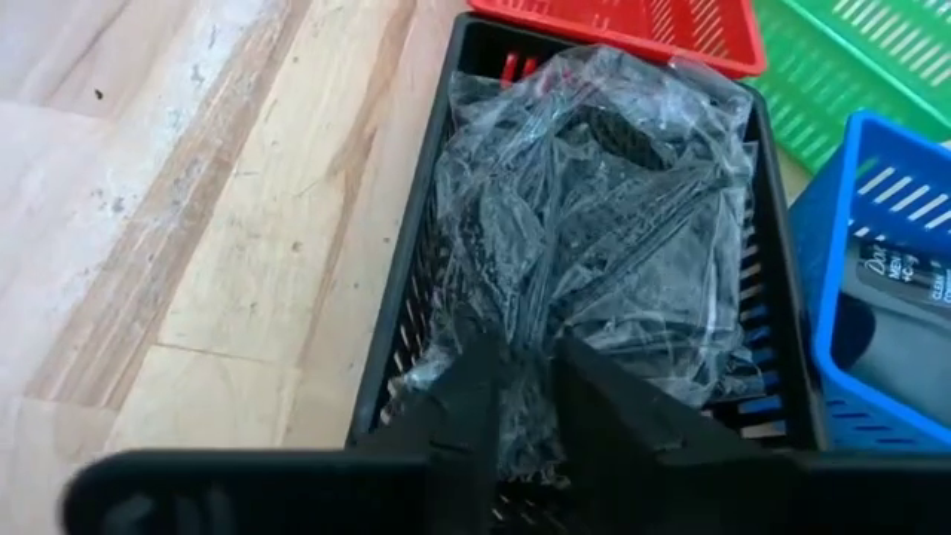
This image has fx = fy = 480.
**Relative to the gripper's fingertips, which is closer, the black basket at (494,46) or the green basket at (856,51)?**
black basket

**As the picture shows it, must the dark grey oblong bottle at (893,314) be moved right or left so that it lines up with the unmoving gripper?**
left

**Seen in the photo, is the black basket at (494,46) positioned left or right of the blue basket at (877,195)?**
left

**In screen terms, is the green basket at (856,51) up or down from the blue basket at (877,195)?**
up

**To get the dark grey oblong bottle at (893,314) to the green basket at (856,51), which way does it have to go in the frame: down or up?**
up

